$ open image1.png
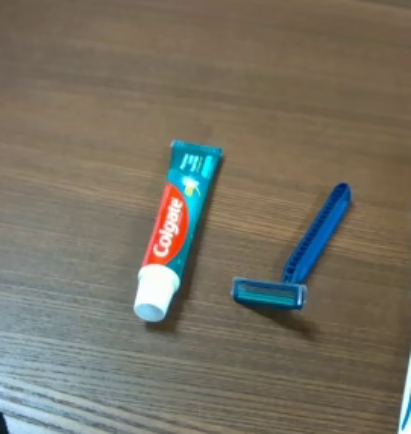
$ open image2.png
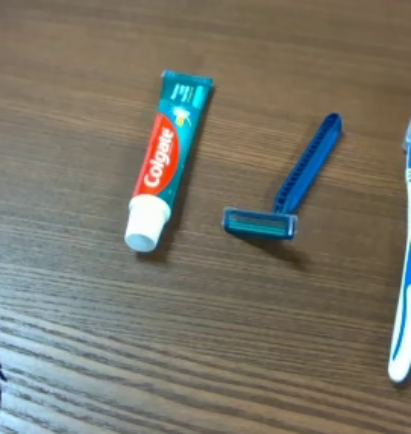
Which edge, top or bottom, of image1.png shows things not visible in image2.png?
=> top
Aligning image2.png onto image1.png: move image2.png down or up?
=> down
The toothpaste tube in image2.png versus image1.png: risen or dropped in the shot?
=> risen
